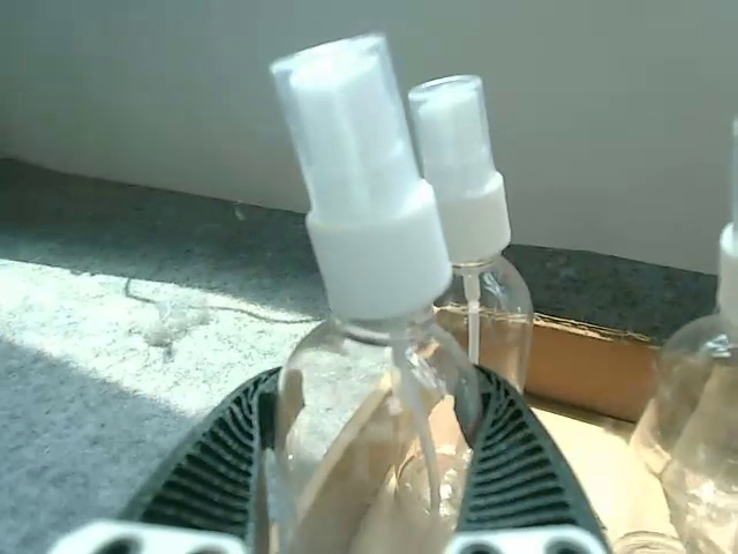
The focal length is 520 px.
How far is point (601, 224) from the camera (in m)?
0.328
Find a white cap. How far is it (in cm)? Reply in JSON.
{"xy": [450, 114], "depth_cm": 11.6}
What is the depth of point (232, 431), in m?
0.098
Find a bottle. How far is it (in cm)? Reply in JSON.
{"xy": [486, 308], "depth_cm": 14.2}
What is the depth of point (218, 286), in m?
0.326
